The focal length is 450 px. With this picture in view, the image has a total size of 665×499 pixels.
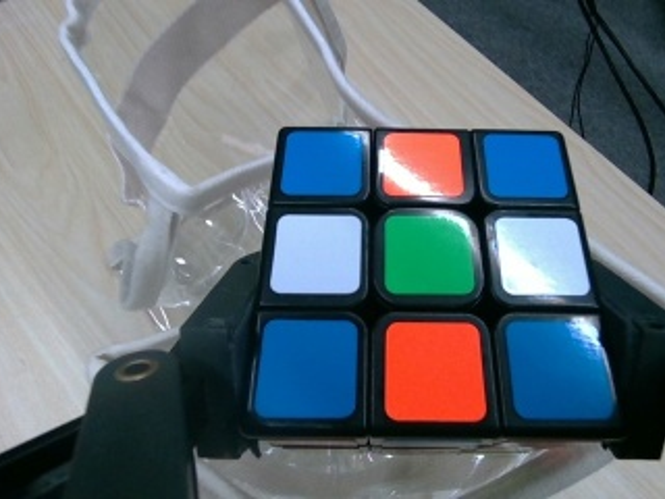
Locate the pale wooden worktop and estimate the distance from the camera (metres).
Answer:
(17, 208), 0.331 metres

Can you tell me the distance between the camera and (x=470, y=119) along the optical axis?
0.38 metres

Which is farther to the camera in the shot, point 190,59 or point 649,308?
point 190,59

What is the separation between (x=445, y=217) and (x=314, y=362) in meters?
0.04

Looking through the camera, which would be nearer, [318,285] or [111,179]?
[318,285]

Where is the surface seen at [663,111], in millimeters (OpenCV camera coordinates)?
(1019, -426, 1291)

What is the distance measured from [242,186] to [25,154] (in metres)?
0.28

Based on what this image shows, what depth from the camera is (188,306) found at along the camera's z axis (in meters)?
0.30

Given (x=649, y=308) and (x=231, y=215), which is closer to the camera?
(x=649, y=308)

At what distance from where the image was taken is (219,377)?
0.07m

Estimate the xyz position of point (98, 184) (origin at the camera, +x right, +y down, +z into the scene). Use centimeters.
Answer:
(-16.7, -4.7, 34.0)

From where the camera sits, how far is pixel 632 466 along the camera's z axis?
0.26 metres

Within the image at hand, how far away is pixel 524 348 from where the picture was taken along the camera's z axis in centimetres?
6.9

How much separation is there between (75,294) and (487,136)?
294 millimetres

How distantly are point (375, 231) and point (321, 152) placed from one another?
0.02 meters

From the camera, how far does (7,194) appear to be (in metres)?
0.34

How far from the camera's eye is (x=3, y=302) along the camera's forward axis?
301mm

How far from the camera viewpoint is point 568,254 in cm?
7.7
